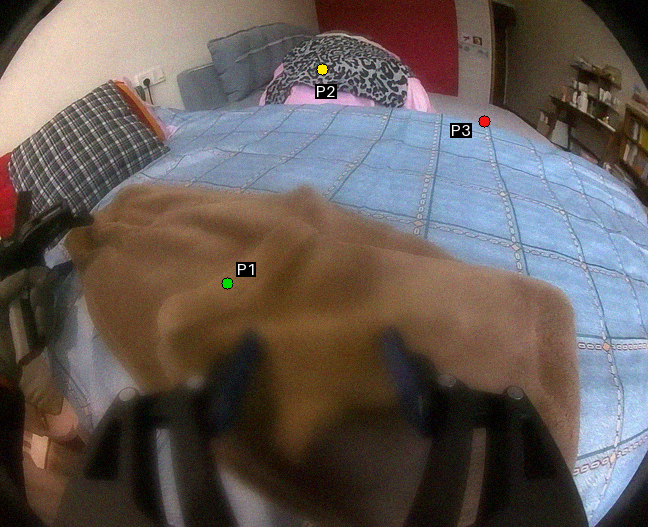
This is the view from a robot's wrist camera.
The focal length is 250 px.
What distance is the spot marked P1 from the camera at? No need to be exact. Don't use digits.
fifteen centimetres
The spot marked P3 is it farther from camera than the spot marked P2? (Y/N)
Y
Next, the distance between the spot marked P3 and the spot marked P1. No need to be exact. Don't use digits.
one hundred eighty-five centimetres
